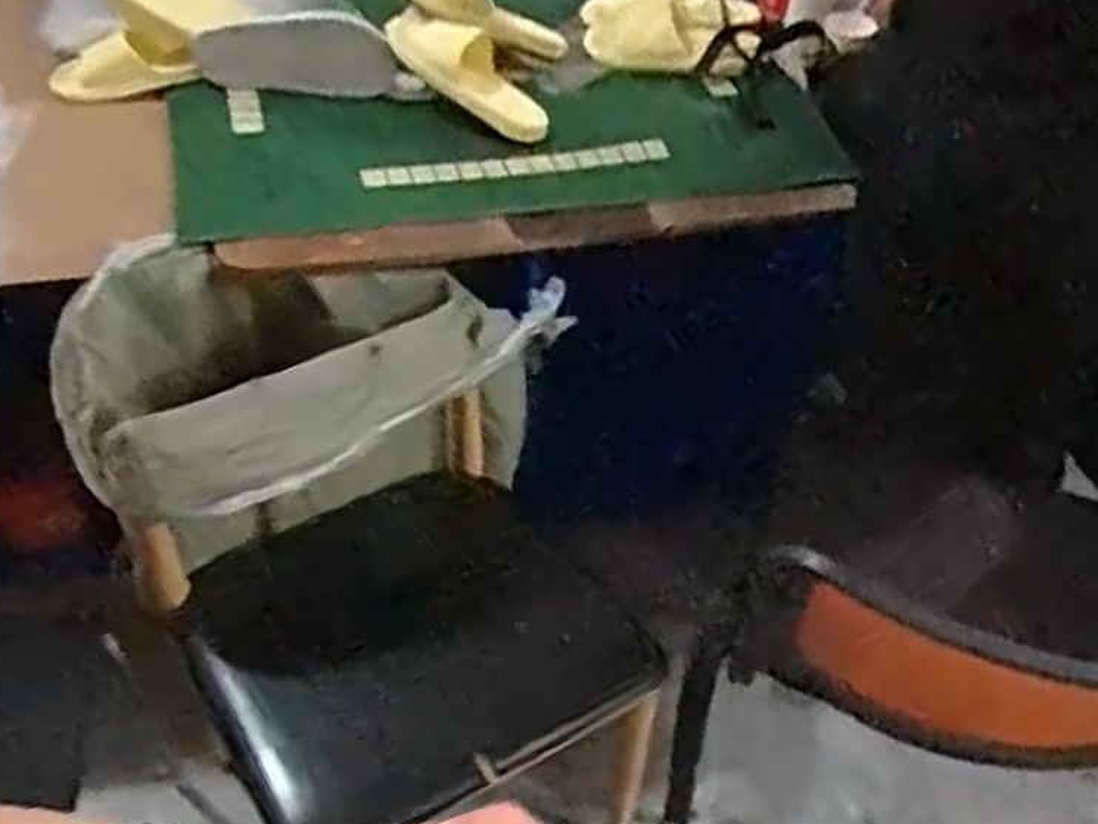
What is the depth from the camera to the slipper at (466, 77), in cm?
164.8
